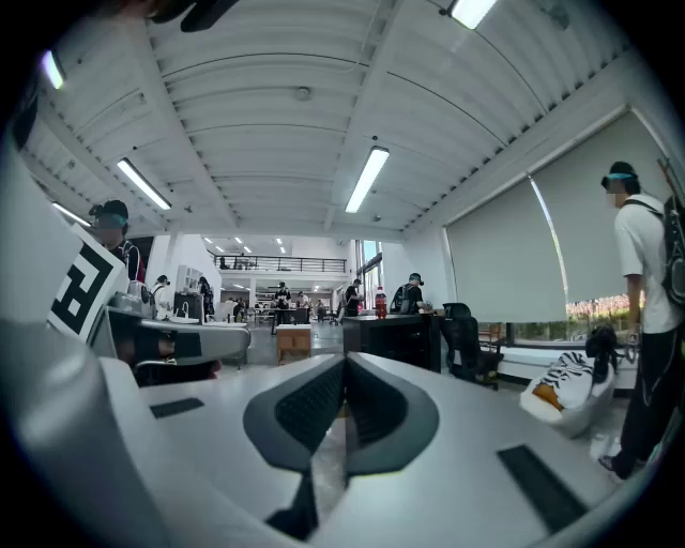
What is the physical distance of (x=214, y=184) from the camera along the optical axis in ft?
6.177

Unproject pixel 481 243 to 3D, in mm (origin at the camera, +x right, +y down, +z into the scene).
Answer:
(2086, -462, 2027)

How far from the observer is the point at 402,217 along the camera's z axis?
126.55 inches

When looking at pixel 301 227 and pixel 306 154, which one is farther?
pixel 301 227

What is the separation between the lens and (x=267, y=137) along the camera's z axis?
1364 millimetres

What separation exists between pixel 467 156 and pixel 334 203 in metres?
2.086

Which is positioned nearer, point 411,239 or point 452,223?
point 452,223

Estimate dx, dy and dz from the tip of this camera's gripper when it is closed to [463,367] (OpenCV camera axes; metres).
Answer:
(1.204, 0.894, 1.166)

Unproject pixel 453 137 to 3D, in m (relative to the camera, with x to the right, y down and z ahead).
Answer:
(1.242, -1.563, 1.313)

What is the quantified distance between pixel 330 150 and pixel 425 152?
1172 millimetres

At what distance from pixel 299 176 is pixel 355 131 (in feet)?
3.369

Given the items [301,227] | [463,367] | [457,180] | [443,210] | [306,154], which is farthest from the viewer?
[301,227]

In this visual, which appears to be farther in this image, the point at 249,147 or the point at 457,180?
the point at 457,180

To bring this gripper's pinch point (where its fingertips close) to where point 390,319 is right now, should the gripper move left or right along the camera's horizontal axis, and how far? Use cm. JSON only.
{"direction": "right", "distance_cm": 21.6}

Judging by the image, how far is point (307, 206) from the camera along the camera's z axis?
9.003ft

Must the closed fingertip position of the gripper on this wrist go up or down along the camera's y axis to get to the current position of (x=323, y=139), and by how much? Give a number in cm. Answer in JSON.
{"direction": "up", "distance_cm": 154.3}

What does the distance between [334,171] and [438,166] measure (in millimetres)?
1435

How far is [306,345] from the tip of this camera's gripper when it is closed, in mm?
2823

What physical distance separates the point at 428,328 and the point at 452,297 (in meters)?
2.215

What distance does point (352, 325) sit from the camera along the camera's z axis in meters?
0.793

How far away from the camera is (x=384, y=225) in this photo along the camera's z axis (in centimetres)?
354.7

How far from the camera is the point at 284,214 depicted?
296.8 centimetres

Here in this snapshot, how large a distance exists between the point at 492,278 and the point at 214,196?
4.419 metres

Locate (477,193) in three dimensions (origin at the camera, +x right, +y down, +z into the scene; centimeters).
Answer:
(195.2, -118.3, 183.2)

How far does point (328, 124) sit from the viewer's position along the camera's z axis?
1.308m

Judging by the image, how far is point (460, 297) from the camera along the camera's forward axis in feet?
7.832

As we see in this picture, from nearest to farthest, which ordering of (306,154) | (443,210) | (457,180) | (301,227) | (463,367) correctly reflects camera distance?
(463,367), (306,154), (457,180), (443,210), (301,227)
